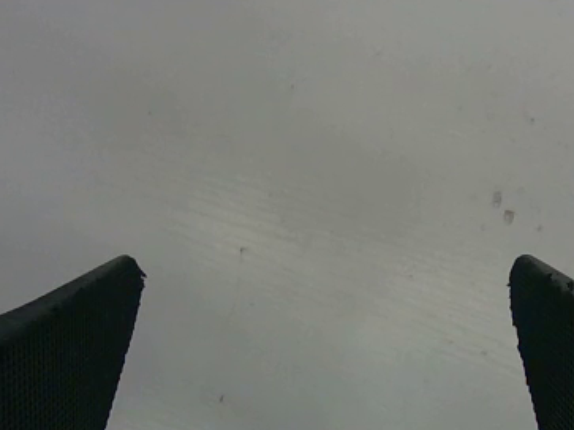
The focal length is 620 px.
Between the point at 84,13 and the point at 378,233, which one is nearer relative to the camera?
the point at 378,233

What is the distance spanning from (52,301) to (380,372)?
0.726ft

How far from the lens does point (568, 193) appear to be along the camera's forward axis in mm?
324

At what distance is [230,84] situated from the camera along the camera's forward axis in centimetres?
33.9

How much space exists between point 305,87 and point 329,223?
0.076 meters

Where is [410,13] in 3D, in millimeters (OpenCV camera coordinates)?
(70, -115, 342)

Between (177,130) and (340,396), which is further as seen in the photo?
(177,130)

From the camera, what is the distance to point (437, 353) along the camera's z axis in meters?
0.314

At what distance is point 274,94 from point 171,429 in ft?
0.592

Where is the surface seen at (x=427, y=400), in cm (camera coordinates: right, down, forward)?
(7.2, 9.5, 31.1)

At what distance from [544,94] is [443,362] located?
159mm

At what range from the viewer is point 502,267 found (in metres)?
0.320

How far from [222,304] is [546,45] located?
231 mm

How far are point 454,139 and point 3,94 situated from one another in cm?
24.4

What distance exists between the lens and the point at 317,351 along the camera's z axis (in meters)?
0.317

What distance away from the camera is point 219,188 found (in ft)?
1.085

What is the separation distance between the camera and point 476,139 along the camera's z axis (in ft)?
1.083

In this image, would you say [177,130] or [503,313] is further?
[177,130]

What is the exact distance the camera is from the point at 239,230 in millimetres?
327

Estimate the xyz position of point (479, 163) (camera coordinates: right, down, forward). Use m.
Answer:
(0.106, -0.028, 0.328)

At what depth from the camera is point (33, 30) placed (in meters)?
0.348
